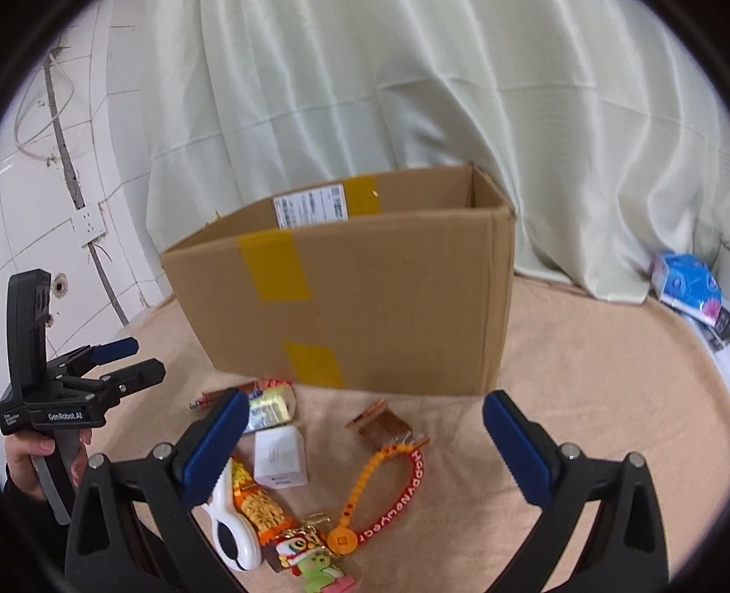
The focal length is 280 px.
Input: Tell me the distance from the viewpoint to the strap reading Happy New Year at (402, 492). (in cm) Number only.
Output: 15.7
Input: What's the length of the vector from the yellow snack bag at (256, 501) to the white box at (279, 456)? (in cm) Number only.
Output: 4.1
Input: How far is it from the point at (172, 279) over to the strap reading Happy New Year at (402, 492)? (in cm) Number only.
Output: 28.3
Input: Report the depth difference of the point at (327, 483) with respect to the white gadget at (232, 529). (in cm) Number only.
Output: 5.5
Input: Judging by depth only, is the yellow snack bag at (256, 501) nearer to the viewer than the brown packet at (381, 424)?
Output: yes
